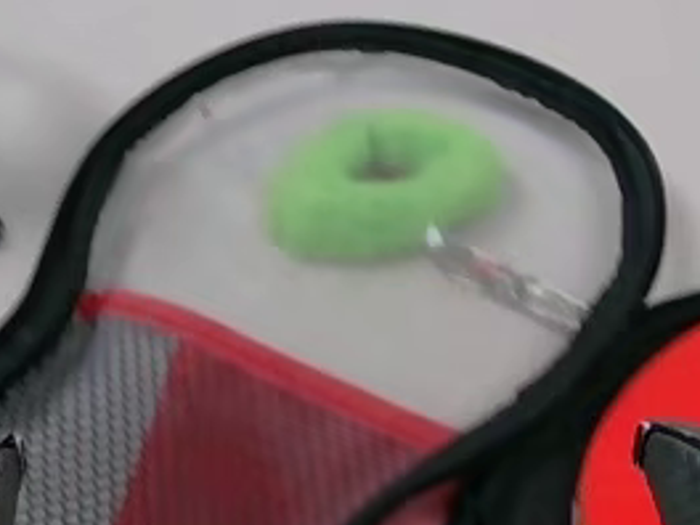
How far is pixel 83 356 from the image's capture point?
0.29 metres

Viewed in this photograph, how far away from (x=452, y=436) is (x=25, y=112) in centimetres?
20.1

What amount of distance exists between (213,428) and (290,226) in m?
0.09

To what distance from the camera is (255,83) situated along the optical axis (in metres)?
0.39

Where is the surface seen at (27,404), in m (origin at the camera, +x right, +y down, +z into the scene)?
(-0.090, 0.039, 0.281)

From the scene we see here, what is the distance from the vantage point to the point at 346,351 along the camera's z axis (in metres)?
0.31

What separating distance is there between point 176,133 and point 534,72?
13.1 centimetres

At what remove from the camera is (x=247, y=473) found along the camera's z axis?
0.26 meters

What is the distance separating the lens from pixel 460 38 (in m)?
0.41

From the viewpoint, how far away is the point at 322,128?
14.79 inches

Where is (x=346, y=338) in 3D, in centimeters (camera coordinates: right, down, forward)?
(-0.2, 2.3, 31.1)

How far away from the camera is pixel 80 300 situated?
30.3 centimetres

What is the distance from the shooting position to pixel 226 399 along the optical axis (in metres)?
0.28

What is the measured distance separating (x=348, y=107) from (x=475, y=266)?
0.09 metres

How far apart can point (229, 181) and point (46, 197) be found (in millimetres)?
61

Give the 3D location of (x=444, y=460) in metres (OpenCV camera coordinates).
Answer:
(0.023, 0.050, 0.264)

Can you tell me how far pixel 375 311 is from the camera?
1.045 feet
